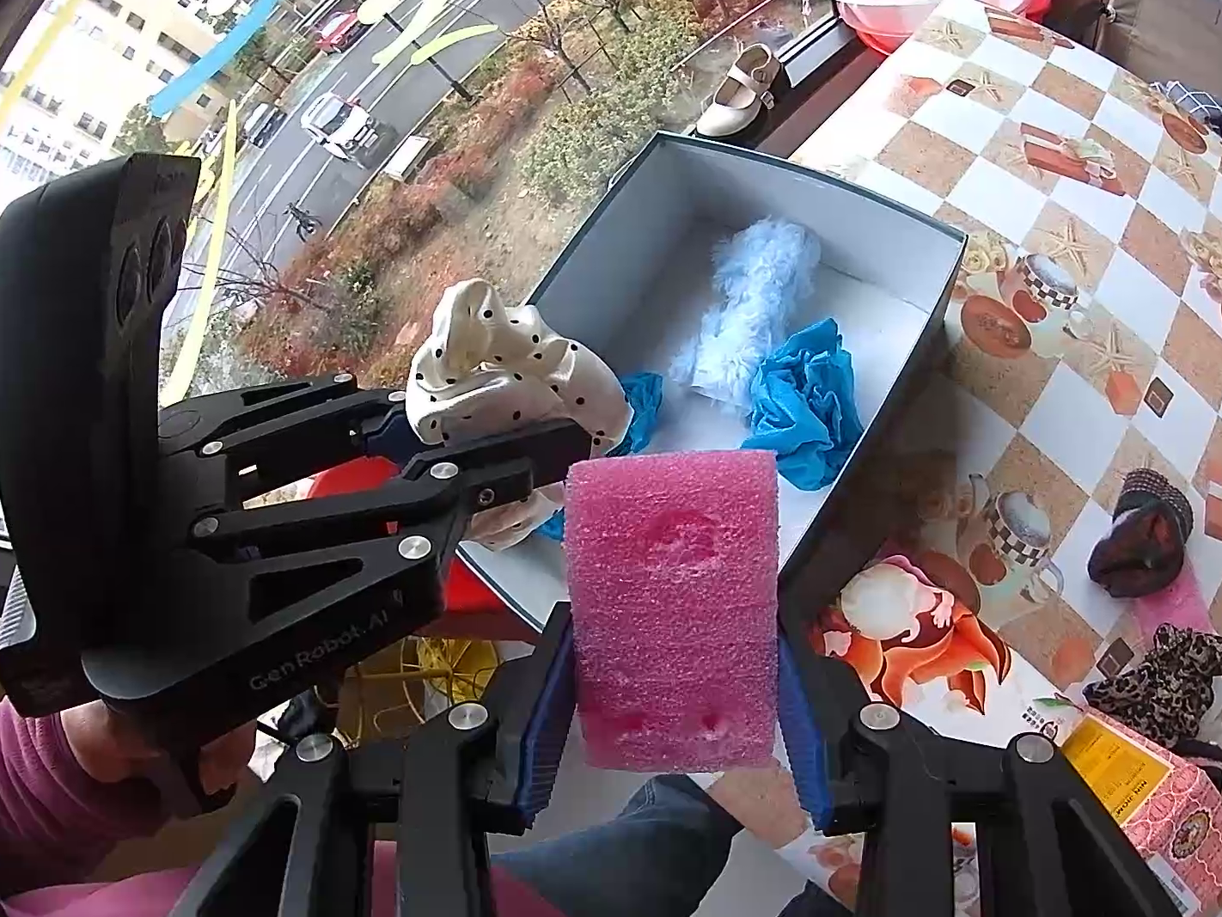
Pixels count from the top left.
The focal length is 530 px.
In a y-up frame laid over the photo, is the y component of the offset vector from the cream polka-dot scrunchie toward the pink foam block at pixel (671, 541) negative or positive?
negative
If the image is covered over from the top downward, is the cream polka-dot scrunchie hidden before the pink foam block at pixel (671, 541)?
yes
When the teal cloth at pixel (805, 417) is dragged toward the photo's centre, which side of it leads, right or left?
left
